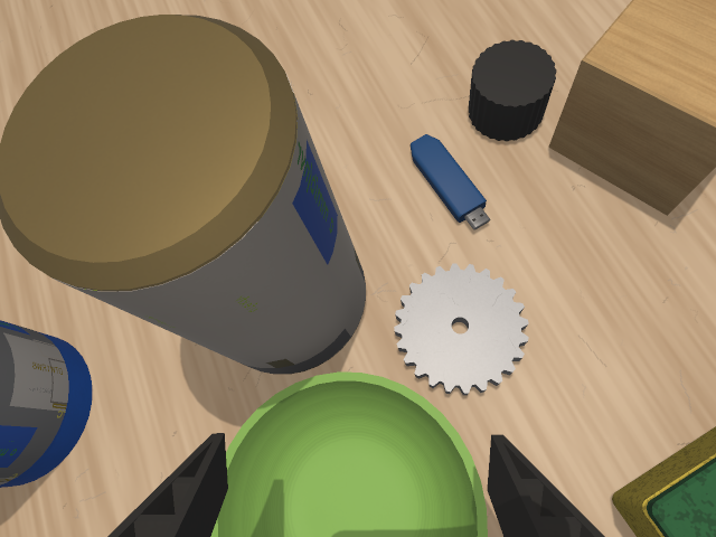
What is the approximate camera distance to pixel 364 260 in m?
0.217

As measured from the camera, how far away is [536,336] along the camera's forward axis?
0.197 m

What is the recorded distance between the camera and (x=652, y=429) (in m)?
0.181

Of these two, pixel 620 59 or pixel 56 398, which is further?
pixel 56 398

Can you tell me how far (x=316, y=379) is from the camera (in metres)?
0.176

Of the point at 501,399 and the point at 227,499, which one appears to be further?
the point at 501,399

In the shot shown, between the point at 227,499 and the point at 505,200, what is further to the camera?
the point at 505,200

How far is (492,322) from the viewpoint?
193 mm

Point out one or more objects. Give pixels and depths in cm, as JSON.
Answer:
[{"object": "cap", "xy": [510, 90], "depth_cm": 20.7}, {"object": "bowl", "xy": [350, 465], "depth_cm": 18.7}, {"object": "can", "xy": [184, 191], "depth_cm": 9.5}, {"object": "gear", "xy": [469, 348], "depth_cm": 19.1}, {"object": "cube", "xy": [647, 102], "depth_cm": 16.8}, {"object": "plug", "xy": [449, 181], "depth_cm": 21.5}]

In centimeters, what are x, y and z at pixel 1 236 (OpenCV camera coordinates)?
(-17.3, -1.5, 24.7)

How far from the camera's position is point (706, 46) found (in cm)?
16.7

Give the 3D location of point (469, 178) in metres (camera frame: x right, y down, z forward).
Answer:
(0.047, -0.038, 0.216)

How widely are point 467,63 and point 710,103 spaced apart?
11.2 cm

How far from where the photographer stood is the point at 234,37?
0.107m

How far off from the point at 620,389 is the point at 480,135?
0.393 ft

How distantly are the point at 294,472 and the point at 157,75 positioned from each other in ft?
0.468

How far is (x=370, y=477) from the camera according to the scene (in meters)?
0.184

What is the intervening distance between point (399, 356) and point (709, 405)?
111mm
